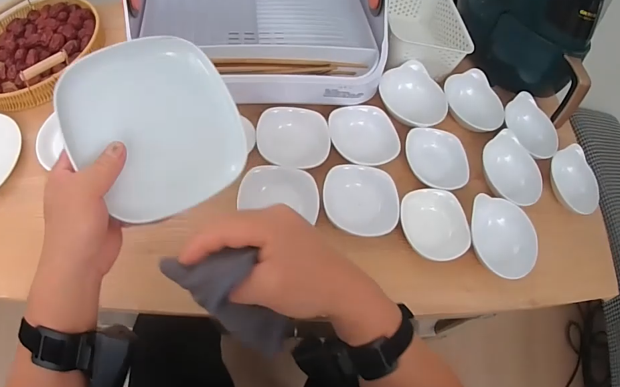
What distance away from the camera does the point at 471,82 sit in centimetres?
62.7

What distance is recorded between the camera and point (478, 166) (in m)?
0.572

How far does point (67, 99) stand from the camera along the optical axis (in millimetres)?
310

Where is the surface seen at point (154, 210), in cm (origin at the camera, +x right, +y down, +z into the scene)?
(-13.8, 1.5, 34.6)

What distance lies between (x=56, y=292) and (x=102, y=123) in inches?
6.11

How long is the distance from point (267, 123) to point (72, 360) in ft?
1.274

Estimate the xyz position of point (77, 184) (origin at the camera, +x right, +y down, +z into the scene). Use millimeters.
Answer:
(-187, -9, 294)

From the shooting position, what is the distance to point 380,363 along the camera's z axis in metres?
0.321

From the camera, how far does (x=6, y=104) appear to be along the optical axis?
1.728ft

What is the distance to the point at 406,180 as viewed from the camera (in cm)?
55.5

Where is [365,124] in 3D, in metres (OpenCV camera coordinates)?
(0.082, -0.096, 0.573)

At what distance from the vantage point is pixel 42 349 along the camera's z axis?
26.5 centimetres

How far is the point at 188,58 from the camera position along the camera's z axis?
1.234 ft

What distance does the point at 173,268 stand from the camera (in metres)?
0.308
